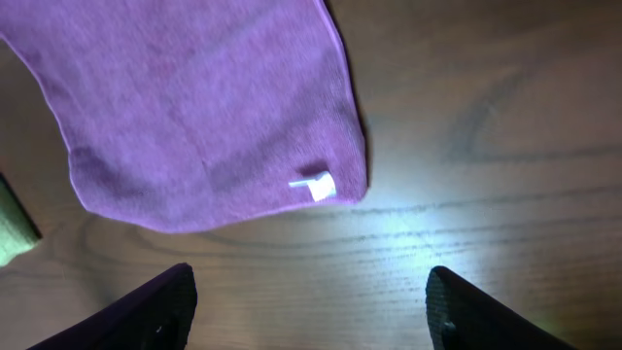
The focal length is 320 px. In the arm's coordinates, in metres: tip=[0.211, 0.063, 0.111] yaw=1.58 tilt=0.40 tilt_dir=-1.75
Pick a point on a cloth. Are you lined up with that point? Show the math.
Cloth: at (195, 87)
Spot straight below the gripper: (383, 166)
Error right in the image: about -0.144 m
Error up in the image: about 0.045 m
Image right, in the arm's axes = (cos(yaw), sin(yaw)) = (cos(1.58), sin(1.58)) = (-0.009, 1.000)
Image up, in the arm's axes = (-sin(yaw), cos(yaw)) = (-1.000, -0.009)
Move = error right * image right + error up * image up = -0.144 * (-0.009, 1.000) + 0.045 * (-1.000, -0.009) = (-0.044, -0.144) m
Goal = tip + move = (0.211, 0.063) + (-0.044, -0.144) = (0.167, -0.081) m
Length of the move = sqrt((-0.044)^2 + (-0.144)^2) = 0.151 m
Lined up (within 0.02 m)? 0.151 >= 0.02, so no
